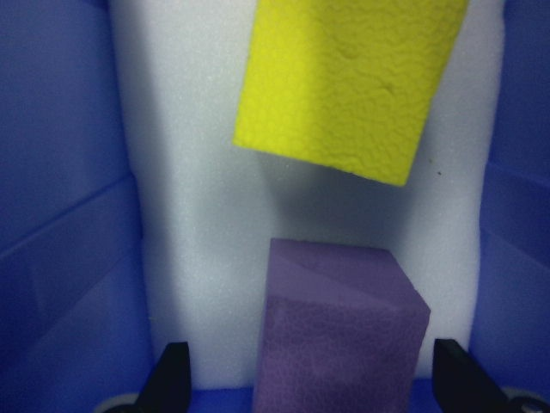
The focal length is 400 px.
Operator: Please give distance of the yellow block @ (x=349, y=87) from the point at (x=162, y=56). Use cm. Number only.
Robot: 9.7
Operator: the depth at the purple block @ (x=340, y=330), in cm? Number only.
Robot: 14.6
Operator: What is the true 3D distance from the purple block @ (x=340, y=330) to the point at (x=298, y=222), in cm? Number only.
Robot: 6.5
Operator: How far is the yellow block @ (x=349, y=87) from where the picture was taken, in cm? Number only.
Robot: 12.0
